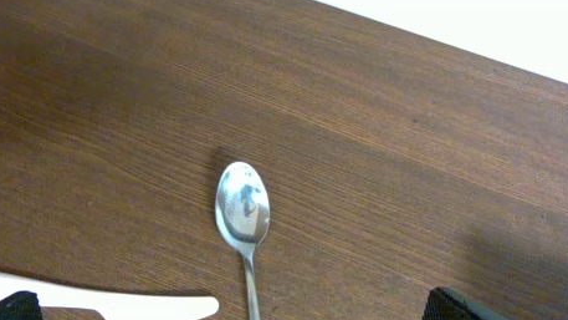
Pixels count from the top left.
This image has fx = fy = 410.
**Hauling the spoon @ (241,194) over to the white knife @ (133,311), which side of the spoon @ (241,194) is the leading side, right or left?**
left

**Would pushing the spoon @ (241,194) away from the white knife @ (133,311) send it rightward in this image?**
yes

